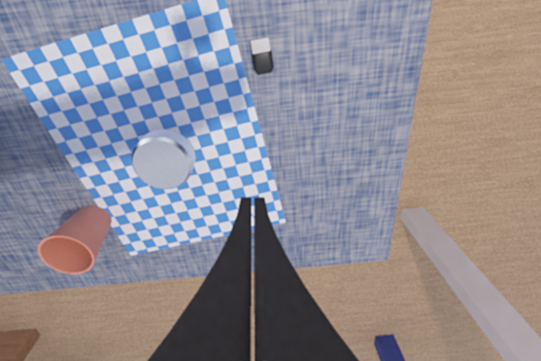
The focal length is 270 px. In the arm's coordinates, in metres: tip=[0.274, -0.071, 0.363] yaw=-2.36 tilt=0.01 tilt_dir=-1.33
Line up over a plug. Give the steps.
Plug: pixel (261, 55)
Going straight down, the gripper lands at: (251, 61)
Gap right in the picture: about 0.013 m
Gap up in the picture: about 0.009 m
Picture right, in the arm's axes = (cos(yaw), sin(yaw)) = (cos(-2.36), sin(-2.36)) = (-0.710, -0.704)
Picture up, in the arm's axes = (-sin(yaw), cos(yaw)) = (0.704, -0.710)
Move = gap right * picture right + gap up * picture up = 0.013 * (-0.710, -0.704) + 0.009 * (0.704, -0.710) = (-0.003, -0.016) m
Goal = tip + move = (0.274, -0.071) + (-0.003, -0.016) = (0.271, -0.087) m
Distance to move = sqrt((-0.003)^2 + (-0.016)^2) = 0.016 m
Lined up already (within 0.02 m)? 0.016 < 0.02, so yes
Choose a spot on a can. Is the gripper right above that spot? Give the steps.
Can: pixel (163, 159)
Going straight down, the gripper lands at: (251, 61)
Gap right in the picture: about -0.122 m
Gap up in the picture: about -0.124 m
Picture right, in the arm's axes = (cos(yaw), sin(yaw)) = (cos(-2.36), sin(-2.36)) = (-0.710, -0.704)
Picture up, in the arm's axes = (-sin(yaw), cos(yaw)) = (0.704, -0.710)
Move = gap right * picture right + gap up * picture up = -0.122 * (-0.710, -0.704) + (-0.124) * (0.704, -0.710) = (-0.001, 0.174) m
Goal = tip + move = (0.274, -0.071) + (-0.001, 0.174) = (0.273, 0.103) m
Distance to move = sqrt((-0.001)^2 + 0.174^2) = 0.174 m
Lined up (within 0.02 m)? 0.174 >= 0.02, so no
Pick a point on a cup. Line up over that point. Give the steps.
Cup: pixel (79, 230)
Going straight down, the gripper lands at: (251, 61)
Gap right in the picture: about -0.251 m
Gap up in the picture: about -0.224 m
Picture right, in the arm's axes = (cos(yaw), sin(yaw)) = (cos(-2.36), sin(-2.36)) = (-0.710, -0.704)
Picture up, in the arm's axes = (-sin(yaw), cos(yaw)) = (0.704, -0.710)
Move = gap right * picture right + gap up * picture up = -0.251 * (-0.710, -0.704) + (-0.224) * (0.704, -0.710) = (0.021, 0.336) m
Goal = tip + move = (0.274, -0.071) + (0.021, 0.336) = (0.295, 0.265) m
Distance to move = sqrt(0.021^2 + 0.336^2) = 0.337 m
Lined up already (within 0.02 m)? 0.337 >= 0.02, so no
